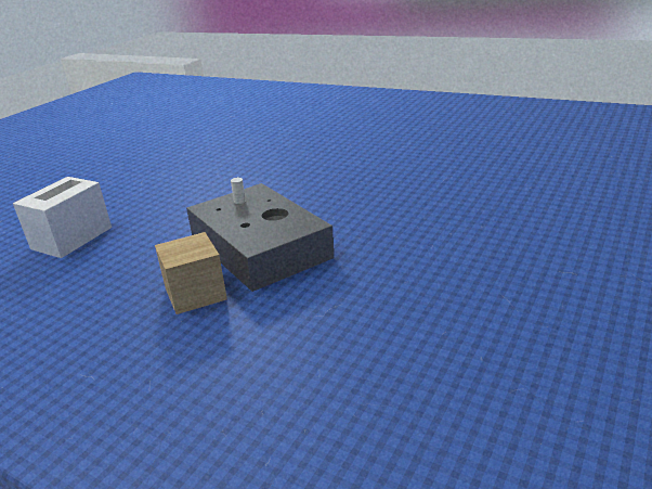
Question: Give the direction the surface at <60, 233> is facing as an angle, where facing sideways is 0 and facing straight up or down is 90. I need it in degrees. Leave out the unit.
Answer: 0

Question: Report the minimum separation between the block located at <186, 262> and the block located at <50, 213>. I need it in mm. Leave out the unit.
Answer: 144

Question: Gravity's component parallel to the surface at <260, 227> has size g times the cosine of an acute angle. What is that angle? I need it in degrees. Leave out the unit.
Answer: 90

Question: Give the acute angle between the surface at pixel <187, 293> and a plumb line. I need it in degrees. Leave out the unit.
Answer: 0

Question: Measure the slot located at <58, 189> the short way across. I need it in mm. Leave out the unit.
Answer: 19

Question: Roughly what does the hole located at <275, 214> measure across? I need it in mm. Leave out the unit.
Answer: 27

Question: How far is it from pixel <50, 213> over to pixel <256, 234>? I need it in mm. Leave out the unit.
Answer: 216

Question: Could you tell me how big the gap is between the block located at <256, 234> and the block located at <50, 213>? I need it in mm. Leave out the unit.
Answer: 106

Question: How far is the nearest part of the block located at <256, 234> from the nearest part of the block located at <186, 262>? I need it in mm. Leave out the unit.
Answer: 15

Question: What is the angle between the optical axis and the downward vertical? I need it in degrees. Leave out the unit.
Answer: 61

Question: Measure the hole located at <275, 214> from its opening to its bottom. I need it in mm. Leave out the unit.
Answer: 8

